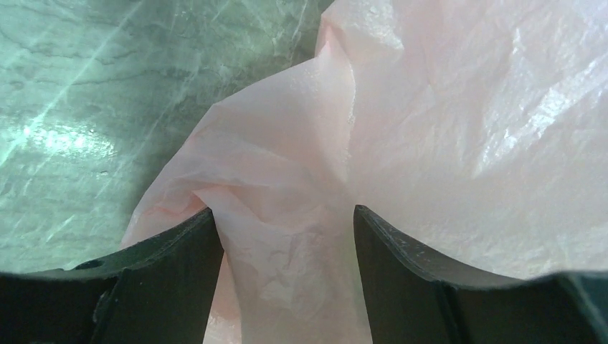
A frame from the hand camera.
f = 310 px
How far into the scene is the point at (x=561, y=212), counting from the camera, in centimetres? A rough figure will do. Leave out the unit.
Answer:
24
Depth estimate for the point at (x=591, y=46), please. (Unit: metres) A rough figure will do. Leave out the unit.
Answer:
0.21
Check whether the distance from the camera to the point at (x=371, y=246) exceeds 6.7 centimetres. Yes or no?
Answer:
Yes.
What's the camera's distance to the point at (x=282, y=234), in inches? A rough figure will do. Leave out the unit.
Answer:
6
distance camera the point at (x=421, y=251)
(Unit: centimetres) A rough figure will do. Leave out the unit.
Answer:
9
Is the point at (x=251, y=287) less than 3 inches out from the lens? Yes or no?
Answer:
No.
